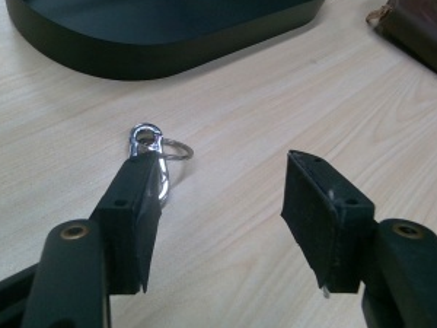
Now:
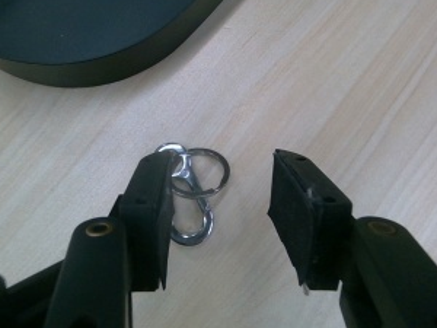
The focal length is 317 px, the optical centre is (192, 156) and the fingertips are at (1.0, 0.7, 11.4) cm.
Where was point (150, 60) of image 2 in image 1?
[148, 74]
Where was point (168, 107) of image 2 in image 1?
[153, 108]
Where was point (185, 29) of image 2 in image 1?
[181, 66]
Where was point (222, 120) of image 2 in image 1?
[193, 128]
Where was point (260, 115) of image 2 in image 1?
[223, 134]
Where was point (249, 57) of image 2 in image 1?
[223, 97]
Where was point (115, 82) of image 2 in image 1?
[117, 80]
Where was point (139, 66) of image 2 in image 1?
[138, 74]
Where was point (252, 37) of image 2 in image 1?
[227, 86]
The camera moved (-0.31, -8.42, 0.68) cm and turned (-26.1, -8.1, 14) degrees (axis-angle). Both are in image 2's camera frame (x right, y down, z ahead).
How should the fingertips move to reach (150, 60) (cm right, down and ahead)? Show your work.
In image 1: (148, 74)
Lens distortion: small
Corrected for the turn = (148, 74) rotated by (26.1, 8.1, -14) degrees = (144, -98)
Parallax in y = -98 - 60 = -158 px
Pixels from centre = -98 - 156 = -254 px
Depth = (focal length · move down - pixels from centre · move ahead) / parallax = (317 · (-8.42) - (-254) · 0.68) / (-158) = (-2669.14 - (-172.72)) / (-158) = -2496.42 / (-158) = 15.8 cm
Right of the camera = (x - centre x) · depth / focal length = (150 - 192) · 15.8 / 317 = -2.1 cm
Down from the camera = (y - centre y) · depth / focal length = (60 - 156) · 15.8 / 317 = -4.8 cm
Offset = (right, down, depth) - fingertips = (-2.1, -4.8, 15.8) - (1.0, 0.7, 11.4) = (-3.1, -5.5, 4.4) cm
Between the fingers? no
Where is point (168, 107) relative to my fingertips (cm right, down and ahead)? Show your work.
In image 1: (153, 108)
Lens distortion: small
Corrected for the turn = (153, 108) rotated by (26.1, 8.1, -14) degrees = (163, -52)
Parallax in y = -52 - 107 = -159 px
Pixels from centre = -52 - 156 = -208 px
Depth = (focal length · move down - pixels from centre · move ahead) / parallax = (317 · (-8.42) - (-208) · 0.68) / (-159) = (-2669.14 - (-141.44)) / (-159) = -2527.7 / (-159) = 15.9 cm
Right of the camera = (x - centre x) · depth / focal length = (168 - 192) · 15.9 / 317 = -1.2 cm
Down from the camera = (y - centre y) · depth / focal length = (107 - 156) · 15.9 / 317 = -2.5 cm
Offset = (right, down, depth) - fingertips = (-1.2, -2.5, 15.9) - (1.0, 0.7, 11.4) = (-2.2, -3.2, 4.5) cm
Between the fingers? no
